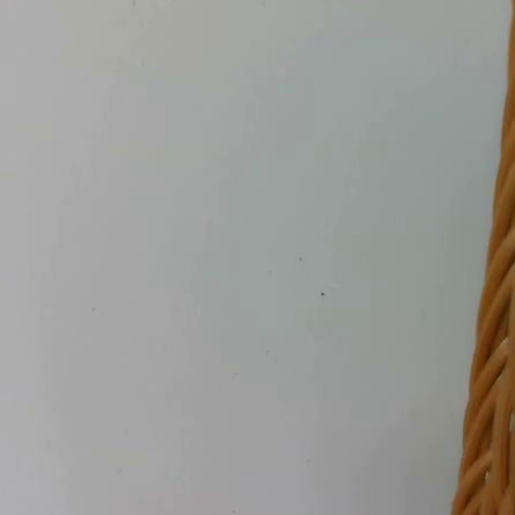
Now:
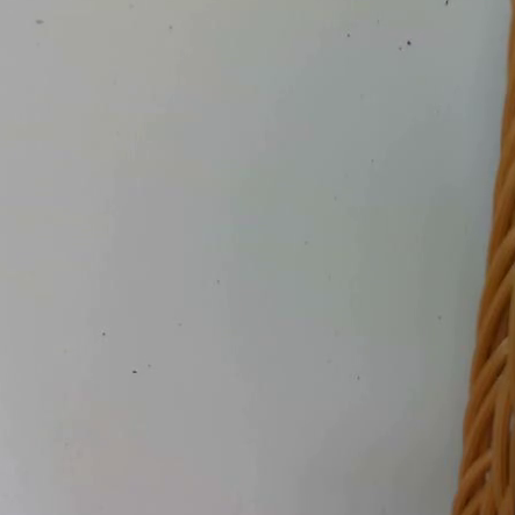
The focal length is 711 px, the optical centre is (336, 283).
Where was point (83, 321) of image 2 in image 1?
[284, 237]
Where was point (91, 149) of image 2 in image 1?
[297, 86]
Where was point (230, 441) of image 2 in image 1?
[396, 353]
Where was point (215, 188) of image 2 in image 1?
[395, 125]
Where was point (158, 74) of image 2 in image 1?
[354, 21]
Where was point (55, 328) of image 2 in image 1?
[262, 241]
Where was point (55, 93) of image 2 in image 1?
[272, 36]
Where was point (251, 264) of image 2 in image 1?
[421, 195]
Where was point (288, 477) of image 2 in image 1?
[443, 390]
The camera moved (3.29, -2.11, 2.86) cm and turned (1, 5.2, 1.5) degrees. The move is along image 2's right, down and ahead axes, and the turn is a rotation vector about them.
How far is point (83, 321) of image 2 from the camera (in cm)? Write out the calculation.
Same point in image 1: (284, 237)
Lens distortion: small
Corrected for the turn = (284, 237) rotated by (-1, -5.2, -1.5) degrees = (218, 251)
Disparity in x = 218 − 83 = 135 px
Pixels from centre = 218 − 336 = -118 px
Depth = (focal length × move right − pixels from centre × move ahead) ÷ disparity = (711 × 3.29 − (-118) × 2.86) ÷ 135 = (2339.19 − (-337.48)) ÷ 135 = 2676.67 ÷ 135 = 19.8 cm
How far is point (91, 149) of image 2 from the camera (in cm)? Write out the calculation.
Same point in image 1: (297, 86)
Lens distortion: small
Corrected for the turn = (297, 86) rotated by (-1, -5.2, -1.5) degrees = (227, 99)
Disparity in x = 227 − 91 = 136 px
Pixels from centre = 227 − 336 = -109 px
Depth = (focal length × move right − pixels from centre × move ahead) ÷ disparity = (711 × 3.29 − (-109) × 2.86) ÷ 136 = (2339.19 − (-311.74)) ÷ 136 = 2650.93 ÷ 136 = 19.5 cm
